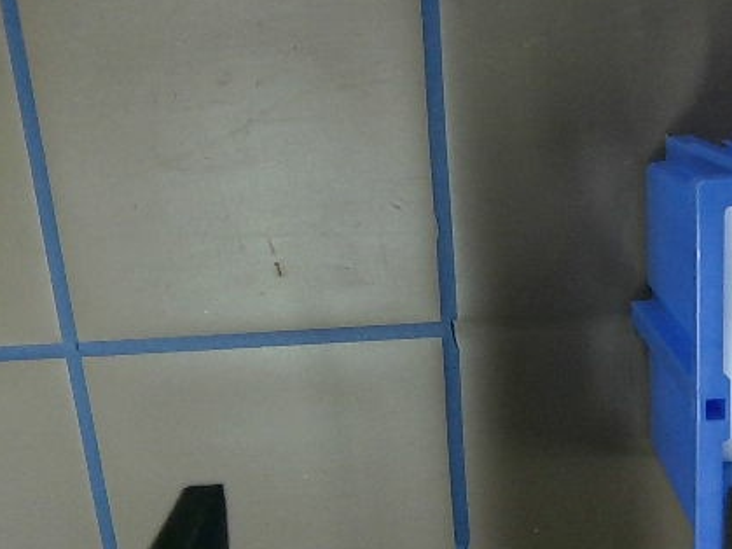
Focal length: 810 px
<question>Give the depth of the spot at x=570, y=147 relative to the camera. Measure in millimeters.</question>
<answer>457 millimeters</answer>
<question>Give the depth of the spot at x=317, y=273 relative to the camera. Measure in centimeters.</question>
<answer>49 centimeters</answer>
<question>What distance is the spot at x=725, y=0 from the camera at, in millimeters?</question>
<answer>426 millimeters</answer>
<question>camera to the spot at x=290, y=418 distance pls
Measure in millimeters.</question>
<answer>525 millimeters</answer>
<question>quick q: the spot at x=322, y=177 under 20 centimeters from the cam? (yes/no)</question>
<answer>no</answer>
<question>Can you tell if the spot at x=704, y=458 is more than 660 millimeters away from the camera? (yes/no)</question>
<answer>no</answer>
